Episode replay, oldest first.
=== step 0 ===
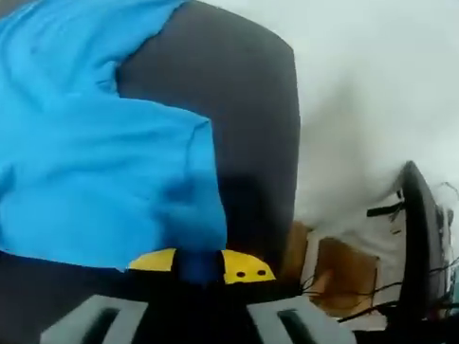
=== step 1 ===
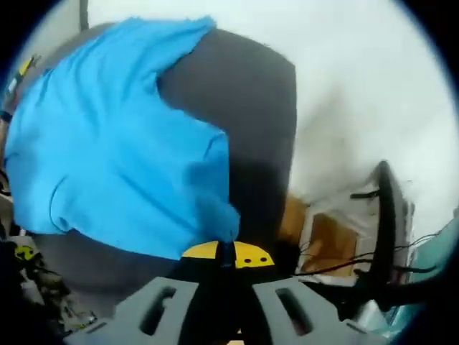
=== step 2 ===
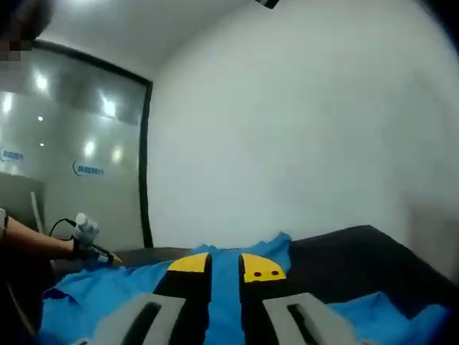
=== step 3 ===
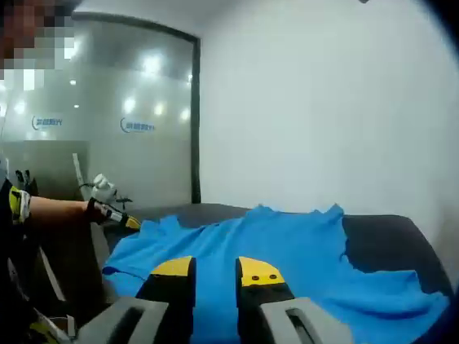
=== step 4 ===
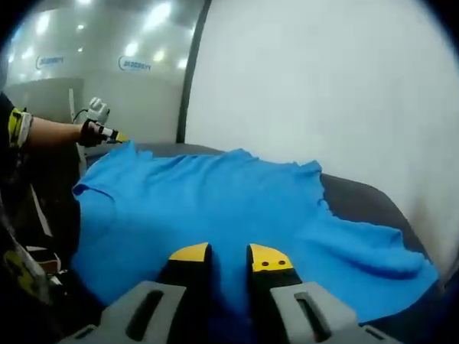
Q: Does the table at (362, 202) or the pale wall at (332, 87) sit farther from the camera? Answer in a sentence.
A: In this photo, of the table at (362, 202) and the pale wall at (332, 87), the more distant one is the pale wall.
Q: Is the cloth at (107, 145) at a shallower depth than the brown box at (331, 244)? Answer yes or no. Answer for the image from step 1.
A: yes
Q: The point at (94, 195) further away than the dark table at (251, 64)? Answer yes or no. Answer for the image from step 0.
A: no
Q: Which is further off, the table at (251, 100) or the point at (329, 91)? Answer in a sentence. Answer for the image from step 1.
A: Between the table at (251, 100) and the point at (329, 91), the object deeper in the scene is the point at (329, 91).
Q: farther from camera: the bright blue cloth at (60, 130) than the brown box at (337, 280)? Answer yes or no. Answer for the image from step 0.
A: no
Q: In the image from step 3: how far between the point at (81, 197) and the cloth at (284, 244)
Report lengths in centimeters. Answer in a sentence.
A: distance from the point at (81, 197) to the cloth at (284, 244) is roughly 106.0 centimetres
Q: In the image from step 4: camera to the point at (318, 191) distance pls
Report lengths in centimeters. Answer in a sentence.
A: The point at (318, 191) appears at a camera distance of 28.6 centimetres.
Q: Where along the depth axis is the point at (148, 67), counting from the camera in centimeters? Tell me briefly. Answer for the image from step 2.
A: The scene depth at the point at (148, 67) is 131.8 centimetres.
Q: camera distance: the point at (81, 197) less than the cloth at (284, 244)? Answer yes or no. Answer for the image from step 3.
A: no
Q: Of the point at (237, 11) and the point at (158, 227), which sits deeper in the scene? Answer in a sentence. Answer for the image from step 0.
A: As for the point at (237, 11) and the point at (158, 227), the farther away is the point at (237, 11).
